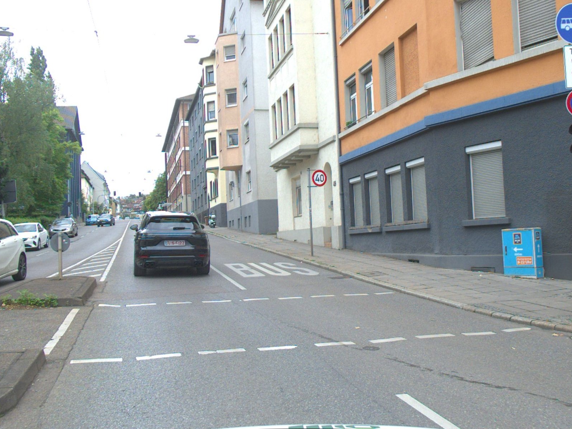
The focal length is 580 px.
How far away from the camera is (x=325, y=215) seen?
79.6 ft

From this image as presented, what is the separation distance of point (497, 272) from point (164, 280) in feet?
26.7

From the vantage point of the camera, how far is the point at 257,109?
3704 cm

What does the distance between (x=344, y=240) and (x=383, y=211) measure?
12.0 ft

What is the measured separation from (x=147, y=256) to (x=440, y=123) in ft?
26.7

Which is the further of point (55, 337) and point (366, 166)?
point (366, 166)

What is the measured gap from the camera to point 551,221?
1262 cm

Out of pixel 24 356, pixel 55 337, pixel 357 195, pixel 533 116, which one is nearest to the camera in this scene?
pixel 24 356

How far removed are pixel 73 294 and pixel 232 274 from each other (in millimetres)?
5816

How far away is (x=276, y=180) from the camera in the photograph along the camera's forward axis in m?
37.2

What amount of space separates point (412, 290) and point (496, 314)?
115 inches

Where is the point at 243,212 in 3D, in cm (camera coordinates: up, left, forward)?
(15, 309, 4180)

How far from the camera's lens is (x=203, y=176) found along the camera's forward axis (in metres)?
65.4

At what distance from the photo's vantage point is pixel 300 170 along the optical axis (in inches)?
1090

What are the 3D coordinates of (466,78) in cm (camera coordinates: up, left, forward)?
(323, -451, 1427)

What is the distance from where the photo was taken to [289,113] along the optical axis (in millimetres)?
26119

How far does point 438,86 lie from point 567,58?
257 inches

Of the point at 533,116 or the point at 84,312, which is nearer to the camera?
the point at 84,312

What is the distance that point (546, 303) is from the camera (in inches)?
382

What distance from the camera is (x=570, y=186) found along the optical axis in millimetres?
12204

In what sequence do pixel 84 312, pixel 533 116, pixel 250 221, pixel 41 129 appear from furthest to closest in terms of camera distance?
pixel 41 129, pixel 250 221, pixel 533 116, pixel 84 312

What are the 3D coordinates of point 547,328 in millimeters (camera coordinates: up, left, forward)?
(-1553, -3758, 8189)

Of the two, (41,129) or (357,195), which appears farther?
(41,129)
